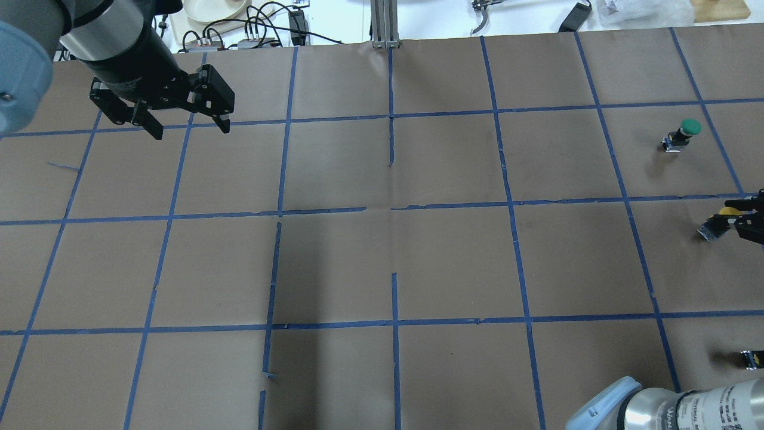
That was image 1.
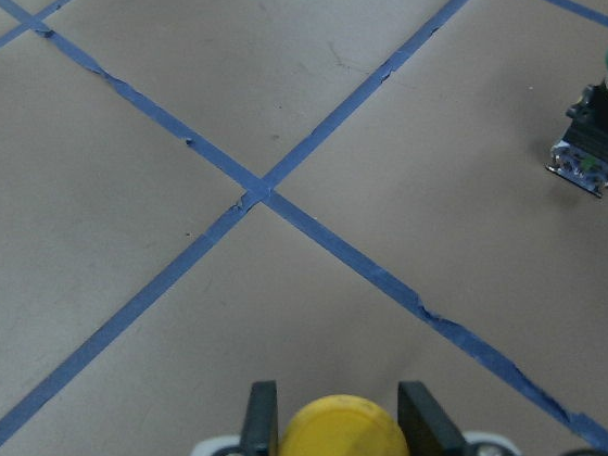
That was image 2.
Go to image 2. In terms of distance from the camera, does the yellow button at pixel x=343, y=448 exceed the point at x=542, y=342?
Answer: no
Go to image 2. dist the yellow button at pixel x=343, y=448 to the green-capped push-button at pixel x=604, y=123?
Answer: The green-capped push-button at pixel x=604, y=123 lies at a distance from the yellow button at pixel x=343, y=448 of about 7.7 inches.
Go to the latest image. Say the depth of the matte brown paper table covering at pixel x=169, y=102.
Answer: The matte brown paper table covering at pixel x=169, y=102 is at a depth of 12.7 inches.
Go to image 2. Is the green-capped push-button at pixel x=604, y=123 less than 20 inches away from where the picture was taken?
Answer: yes
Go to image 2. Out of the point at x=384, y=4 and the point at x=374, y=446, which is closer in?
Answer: Comparing the point at x=384, y=4 and the point at x=374, y=446, the smaller distance from the camera belongs to the point at x=374, y=446.
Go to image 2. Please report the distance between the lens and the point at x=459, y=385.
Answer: The image puts the point at x=459, y=385 at a depth of 8.8 inches.
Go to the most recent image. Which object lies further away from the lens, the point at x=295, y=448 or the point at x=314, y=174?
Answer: Out of the point at x=295, y=448 and the point at x=314, y=174, the one further from the camera is the point at x=314, y=174.
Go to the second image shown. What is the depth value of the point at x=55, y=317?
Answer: The point at x=55, y=317 sits 10.1 inches from the camera.
